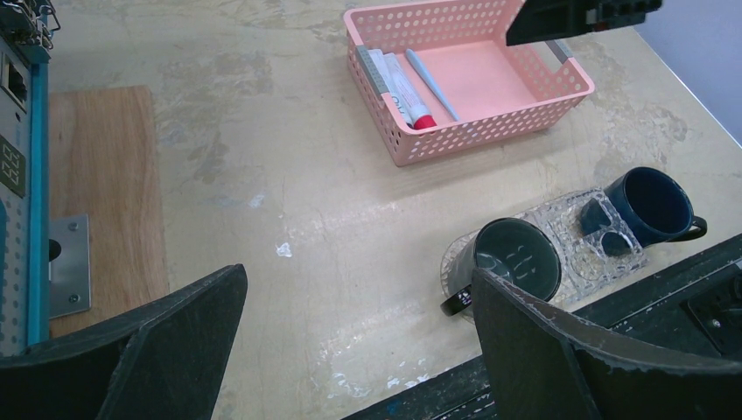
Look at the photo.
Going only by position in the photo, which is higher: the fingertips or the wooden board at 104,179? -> the wooden board at 104,179
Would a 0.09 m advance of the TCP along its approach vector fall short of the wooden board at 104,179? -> yes
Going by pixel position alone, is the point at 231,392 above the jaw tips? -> no
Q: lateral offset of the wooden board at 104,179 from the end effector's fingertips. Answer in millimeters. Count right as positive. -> -287
